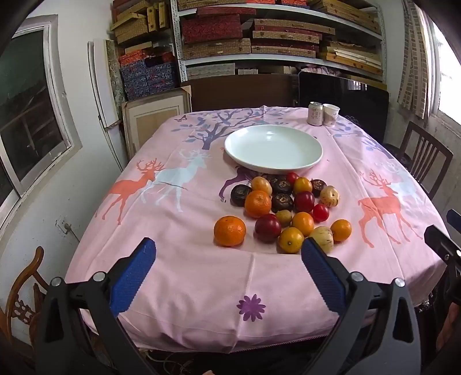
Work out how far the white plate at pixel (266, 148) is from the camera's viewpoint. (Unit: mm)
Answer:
About 468 millimetres.
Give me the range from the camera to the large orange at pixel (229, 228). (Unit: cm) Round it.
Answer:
About 24 centimetres.
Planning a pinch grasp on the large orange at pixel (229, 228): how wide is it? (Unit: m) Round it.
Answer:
About 0.05 metres.
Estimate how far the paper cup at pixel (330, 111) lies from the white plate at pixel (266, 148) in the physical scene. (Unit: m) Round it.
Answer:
About 0.37 metres.
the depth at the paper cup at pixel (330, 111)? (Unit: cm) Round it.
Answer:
About 56 centimetres.
